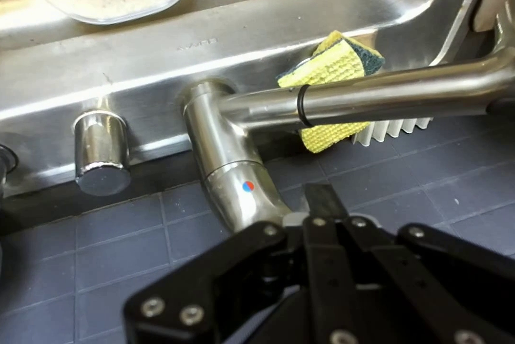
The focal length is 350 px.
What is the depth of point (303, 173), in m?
0.428
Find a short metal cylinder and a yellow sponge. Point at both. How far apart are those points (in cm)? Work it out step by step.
Short metal cylinder: pixel (98, 127), depth ≈ 30.2 cm
Yellow sponge: pixel (343, 60), depth ≈ 29.6 cm
Gap in the image plane ≈ 21.7 cm
Depth gap = 30.2 - 29.6 = 0.6 cm
Straight-line distance = sqrt(gap in the image plane^2 + depth gap^2) = sqrt(21.7^2 + 0.6^2) = 21.7 cm
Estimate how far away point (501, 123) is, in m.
0.452
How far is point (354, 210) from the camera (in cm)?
39.3
